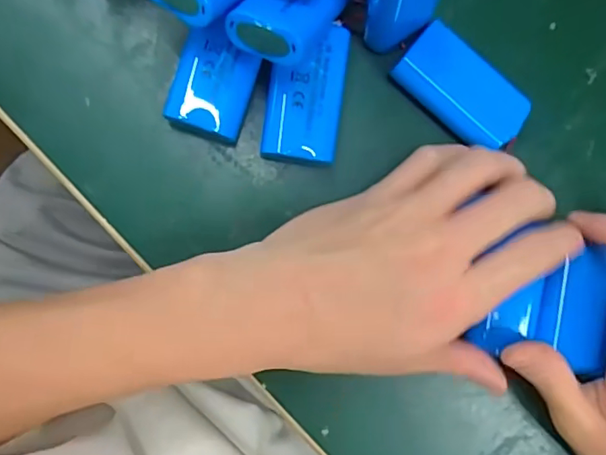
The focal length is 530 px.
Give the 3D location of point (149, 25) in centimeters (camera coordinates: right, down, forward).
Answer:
(-7.9, -10.4, 27.4)

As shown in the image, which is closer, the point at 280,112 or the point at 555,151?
the point at 280,112

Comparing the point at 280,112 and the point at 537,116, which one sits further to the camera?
the point at 537,116

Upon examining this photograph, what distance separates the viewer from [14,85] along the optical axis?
263mm

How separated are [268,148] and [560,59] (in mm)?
169

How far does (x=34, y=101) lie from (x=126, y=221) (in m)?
0.07

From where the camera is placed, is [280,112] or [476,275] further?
[280,112]

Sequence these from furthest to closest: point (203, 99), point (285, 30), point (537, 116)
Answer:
1. point (537, 116)
2. point (203, 99)
3. point (285, 30)

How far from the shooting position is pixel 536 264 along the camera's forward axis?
0.23m

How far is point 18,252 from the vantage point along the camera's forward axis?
0.40m

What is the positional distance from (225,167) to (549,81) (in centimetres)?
18.2

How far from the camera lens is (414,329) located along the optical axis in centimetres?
23.2

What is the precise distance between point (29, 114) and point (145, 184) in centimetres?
6.5

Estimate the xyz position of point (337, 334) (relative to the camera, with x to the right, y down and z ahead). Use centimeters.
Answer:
(1.5, 4.5, 22.5)

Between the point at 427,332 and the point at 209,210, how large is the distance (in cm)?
12.5

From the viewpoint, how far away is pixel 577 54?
11.51 inches

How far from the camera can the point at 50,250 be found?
15.91 inches

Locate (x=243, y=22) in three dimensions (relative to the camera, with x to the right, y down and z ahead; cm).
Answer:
(-2.5, -8.6, 22.5)

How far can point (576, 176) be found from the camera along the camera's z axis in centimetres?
29.3

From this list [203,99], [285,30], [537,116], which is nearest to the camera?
[285,30]

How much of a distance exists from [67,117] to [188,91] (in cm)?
6.5

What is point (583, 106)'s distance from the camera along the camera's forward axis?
29.1 cm

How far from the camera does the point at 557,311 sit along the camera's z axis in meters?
0.28
